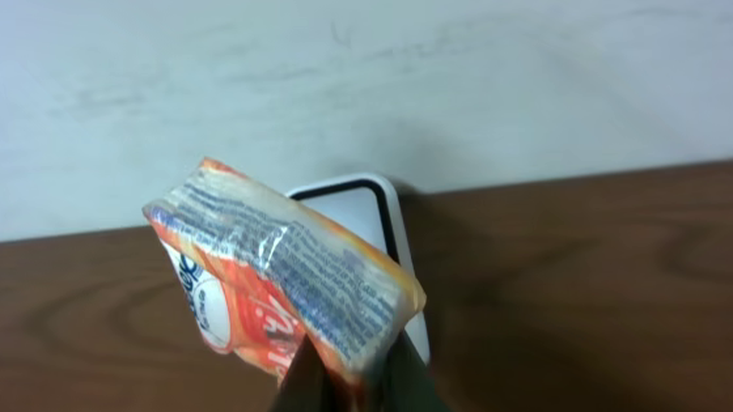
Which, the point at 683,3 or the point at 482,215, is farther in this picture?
the point at 482,215

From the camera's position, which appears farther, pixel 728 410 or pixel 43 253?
pixel 43 253

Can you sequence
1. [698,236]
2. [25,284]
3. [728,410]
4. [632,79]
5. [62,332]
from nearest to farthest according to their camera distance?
1. [728,410]
2. [632,79]
3. [698,236]
4. [62,332]
5. [25,284]

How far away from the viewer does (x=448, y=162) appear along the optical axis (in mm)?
364

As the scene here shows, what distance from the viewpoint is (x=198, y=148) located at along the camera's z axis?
346 mm

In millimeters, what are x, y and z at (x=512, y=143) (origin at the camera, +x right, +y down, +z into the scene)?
(118, -51, 348)

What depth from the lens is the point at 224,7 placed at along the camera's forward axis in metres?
0.258

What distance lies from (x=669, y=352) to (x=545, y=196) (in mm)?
145

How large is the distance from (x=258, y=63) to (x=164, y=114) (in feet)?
0.298

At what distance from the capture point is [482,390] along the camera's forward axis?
11.02 inches

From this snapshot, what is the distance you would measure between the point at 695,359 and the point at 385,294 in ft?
0.962

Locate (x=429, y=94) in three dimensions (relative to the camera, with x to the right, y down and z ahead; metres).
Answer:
(0.046, -0.081, 0.312)

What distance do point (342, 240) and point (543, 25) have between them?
0.825 feet

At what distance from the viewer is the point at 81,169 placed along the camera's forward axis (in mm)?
361

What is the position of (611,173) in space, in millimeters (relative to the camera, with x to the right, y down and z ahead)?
(214, -28, 379)

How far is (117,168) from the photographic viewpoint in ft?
1.187

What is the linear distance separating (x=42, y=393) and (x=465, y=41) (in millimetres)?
414

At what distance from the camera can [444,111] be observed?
1.061ft

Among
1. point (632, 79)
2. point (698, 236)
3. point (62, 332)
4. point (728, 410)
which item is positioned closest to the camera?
point (728, 410)

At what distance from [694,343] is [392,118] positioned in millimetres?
252

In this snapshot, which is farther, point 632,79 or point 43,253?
point 43,253

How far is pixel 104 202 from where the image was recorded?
39.5 cm

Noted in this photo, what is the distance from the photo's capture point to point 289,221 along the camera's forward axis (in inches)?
3.49
